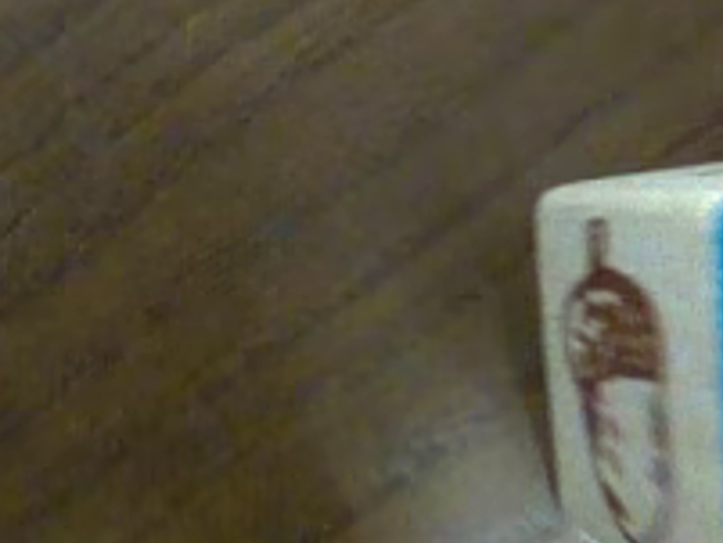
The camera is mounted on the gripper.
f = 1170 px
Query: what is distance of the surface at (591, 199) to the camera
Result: about 9.5 cm
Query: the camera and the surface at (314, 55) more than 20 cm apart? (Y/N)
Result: N
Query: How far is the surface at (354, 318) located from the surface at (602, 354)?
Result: about 2.0 cm
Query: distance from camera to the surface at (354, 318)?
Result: about 10.4 cm
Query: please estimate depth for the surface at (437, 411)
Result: about 10.6 cm
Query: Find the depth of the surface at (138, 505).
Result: about 10.1 cm
